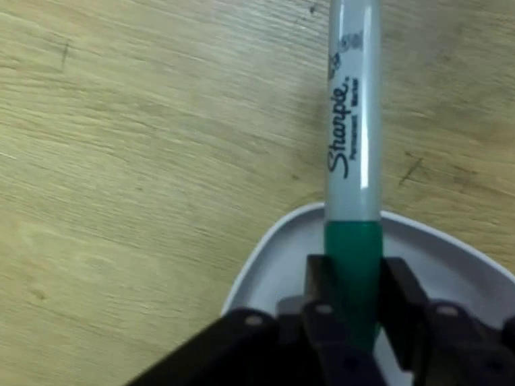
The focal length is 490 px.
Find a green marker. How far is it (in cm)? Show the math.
Pixel: (353, 190)
Edge pixels: (327, 175), (379, 175)
Size in pixels = 379 - 327 = 52 px
Actual size ~ 1.7 cm
Depth = focal length * actual size / size in pixels = 490 * 1.7 / 52 = 16.0 cm
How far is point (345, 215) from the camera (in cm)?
16.6
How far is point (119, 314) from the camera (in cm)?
37.0
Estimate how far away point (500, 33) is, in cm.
29.6
